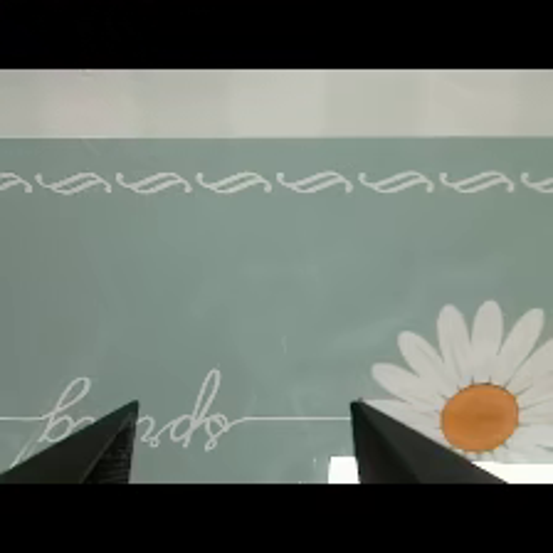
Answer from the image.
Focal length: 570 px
Q: distance from camera to point x=225, y=354, in mm?
A: 285 mm
Q: Need depth of point x=114, y=351 from the camera. Answer in mm.
A: 286 mm
Q: Measure how far point x=129, y=285 and point x=304, y=257 are from each other. Answer in mm.
A: 86 mm
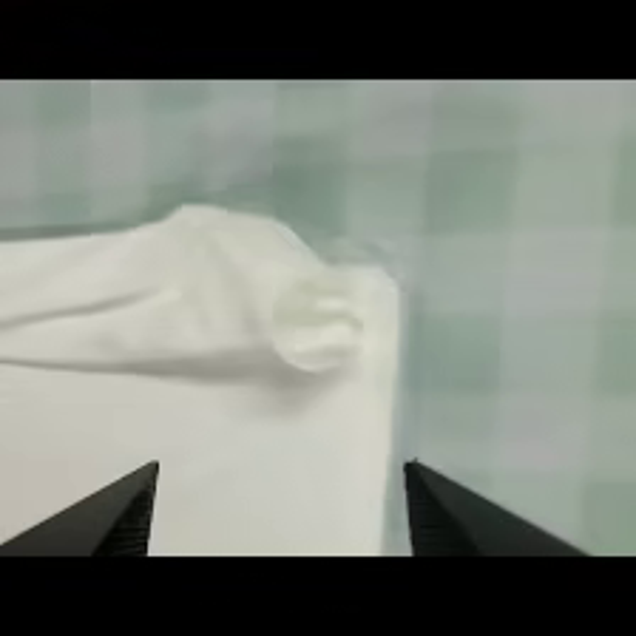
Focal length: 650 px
Q: distance from camera to point x=58, y=339, in mm?
A: 412 mm
Q: Need depth of point x=92, y=174 from the camera. Answer in mm.
A: 383 mm
Q: Measure how far point x=80, y=407 and point x=92, y=174 are from each other. Answer in mm.
A: 144 mm
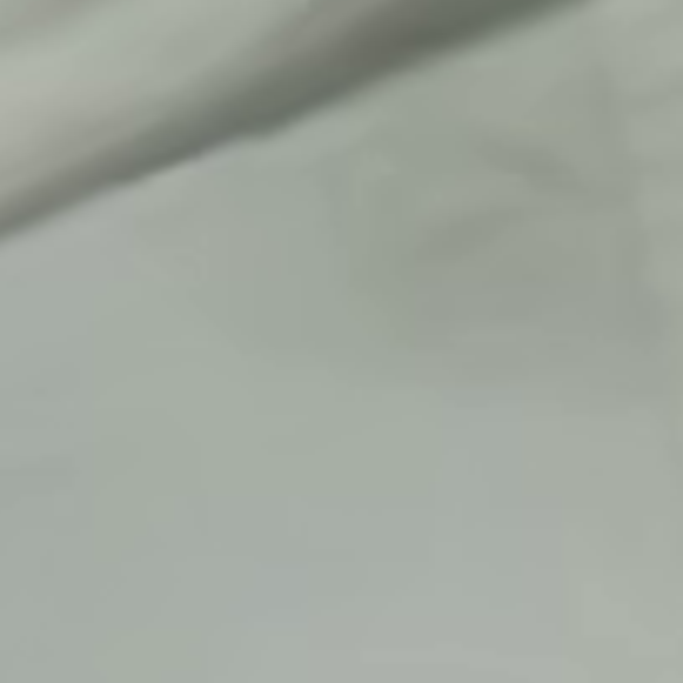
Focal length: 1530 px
Q: distance from camera to point x=525, y=344, in mm?
A: 241 mm
Q: Need depth of point x=485, y=123 from the camera. Answer in mm.
A: 238 mm
Q: Measure how far point x=539, y=83 and point x=525, y=344 are from each other. Answer in mm.
A: 39 mm
